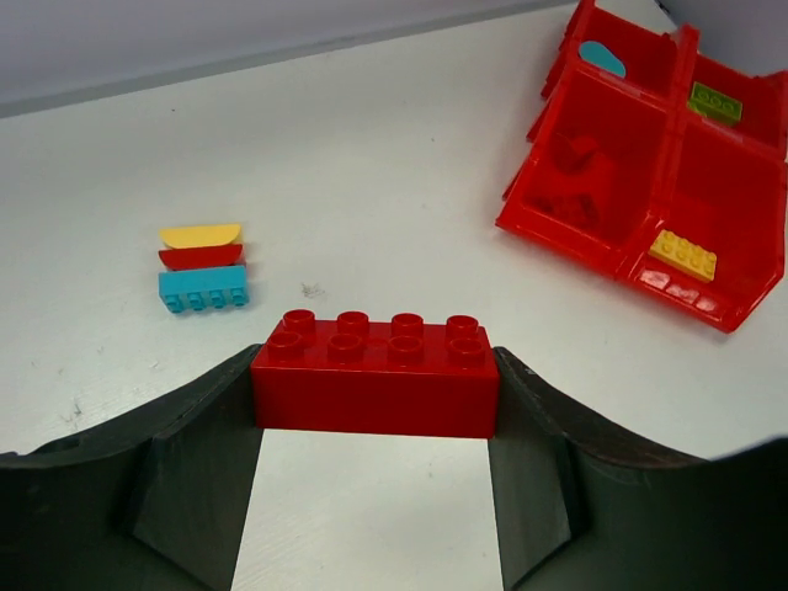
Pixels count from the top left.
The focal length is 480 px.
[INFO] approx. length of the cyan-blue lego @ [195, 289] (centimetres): 6.2
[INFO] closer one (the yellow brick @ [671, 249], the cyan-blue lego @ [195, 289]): cyan-blue lego
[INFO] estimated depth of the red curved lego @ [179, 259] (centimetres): 36.9
